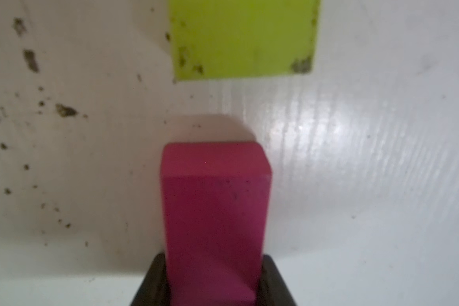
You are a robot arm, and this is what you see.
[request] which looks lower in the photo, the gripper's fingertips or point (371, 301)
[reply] point (371, 301)
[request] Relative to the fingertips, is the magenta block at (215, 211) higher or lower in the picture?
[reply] higher
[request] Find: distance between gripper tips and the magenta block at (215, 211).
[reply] 40 mm
